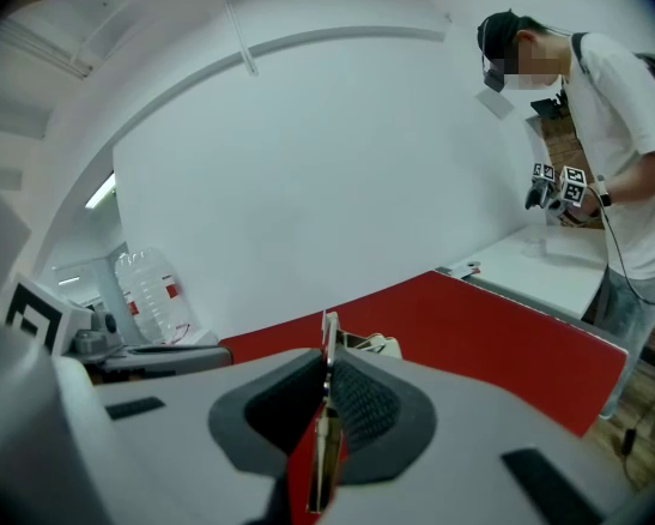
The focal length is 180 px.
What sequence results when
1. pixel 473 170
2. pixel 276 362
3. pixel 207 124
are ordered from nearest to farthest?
1. pixel 276 362
2. pixel 207 124
3. pixel 473 170

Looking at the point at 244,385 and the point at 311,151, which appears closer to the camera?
the point at 244,385

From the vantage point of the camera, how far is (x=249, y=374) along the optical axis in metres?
0.067

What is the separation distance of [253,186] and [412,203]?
739mm

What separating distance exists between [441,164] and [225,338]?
1.434 metres

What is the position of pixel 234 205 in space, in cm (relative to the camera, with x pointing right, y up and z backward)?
(-41.9, 25.6, -74.0)

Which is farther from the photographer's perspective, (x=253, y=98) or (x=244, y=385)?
(x=253, y=98)

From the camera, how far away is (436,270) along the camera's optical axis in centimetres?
84.3

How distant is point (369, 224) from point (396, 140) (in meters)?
0.442

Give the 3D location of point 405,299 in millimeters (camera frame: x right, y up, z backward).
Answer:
(318, -150, -705)

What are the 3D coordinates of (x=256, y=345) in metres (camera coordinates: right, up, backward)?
(-0.300, -0.357, -0.707)

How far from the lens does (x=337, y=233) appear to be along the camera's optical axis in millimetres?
799

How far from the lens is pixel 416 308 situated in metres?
0.619

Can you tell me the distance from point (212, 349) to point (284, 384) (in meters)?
0.105

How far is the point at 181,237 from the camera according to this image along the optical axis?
740mm

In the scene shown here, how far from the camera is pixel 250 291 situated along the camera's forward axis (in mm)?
809

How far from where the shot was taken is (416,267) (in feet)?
2.795

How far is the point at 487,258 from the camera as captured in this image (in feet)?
2.395

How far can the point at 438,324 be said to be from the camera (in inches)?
19.59

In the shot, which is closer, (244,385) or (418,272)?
(244,385)

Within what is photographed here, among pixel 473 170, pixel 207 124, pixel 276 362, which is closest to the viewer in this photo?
pixel 276 362

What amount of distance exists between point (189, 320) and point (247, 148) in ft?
2.992

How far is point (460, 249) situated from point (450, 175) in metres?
0.395
